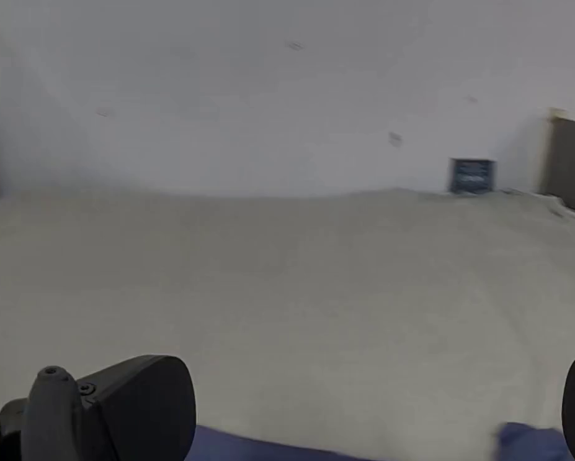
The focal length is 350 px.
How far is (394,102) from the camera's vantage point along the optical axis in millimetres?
1043

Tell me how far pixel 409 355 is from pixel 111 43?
123.0 cm

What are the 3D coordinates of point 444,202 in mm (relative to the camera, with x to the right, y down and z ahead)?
(497, -83, 1039)

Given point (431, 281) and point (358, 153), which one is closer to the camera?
point (431, 281)

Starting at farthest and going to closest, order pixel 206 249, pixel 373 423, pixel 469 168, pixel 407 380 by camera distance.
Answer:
pixel 469 168 → pixel 206 249 → pixel 407 380 → pixel 373 423

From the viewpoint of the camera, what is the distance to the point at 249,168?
1147 millimetres

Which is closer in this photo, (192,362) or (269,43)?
(192,362)

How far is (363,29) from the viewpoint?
0.96 meters

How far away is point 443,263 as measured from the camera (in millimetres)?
712

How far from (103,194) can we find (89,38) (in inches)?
21.24

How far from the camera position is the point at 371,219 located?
37.25 inches

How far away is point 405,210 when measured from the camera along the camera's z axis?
0.99 metres

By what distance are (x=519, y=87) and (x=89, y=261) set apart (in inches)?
56.04

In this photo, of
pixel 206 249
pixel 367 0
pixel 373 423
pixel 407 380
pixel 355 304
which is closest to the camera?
pixel 373 423

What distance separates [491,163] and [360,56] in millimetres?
622

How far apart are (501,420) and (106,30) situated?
1.41 metres

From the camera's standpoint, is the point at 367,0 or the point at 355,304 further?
the point at 367,0

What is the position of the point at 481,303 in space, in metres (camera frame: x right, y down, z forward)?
(0.343, 0.143, 0.566)

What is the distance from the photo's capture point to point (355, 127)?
108.2 centimetres

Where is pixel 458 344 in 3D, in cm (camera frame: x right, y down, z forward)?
(25.3, 18.5, 48.5)

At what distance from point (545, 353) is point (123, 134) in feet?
4.24

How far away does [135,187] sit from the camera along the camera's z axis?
1.19 metres

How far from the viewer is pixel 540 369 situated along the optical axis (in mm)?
399
